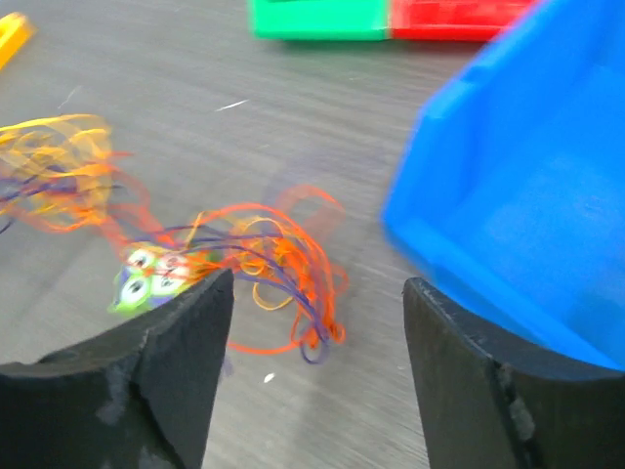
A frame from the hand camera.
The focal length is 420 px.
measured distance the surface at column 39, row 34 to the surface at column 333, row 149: 416 mm.
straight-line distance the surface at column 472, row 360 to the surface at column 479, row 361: 5 mm.
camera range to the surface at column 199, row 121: 381 mm.
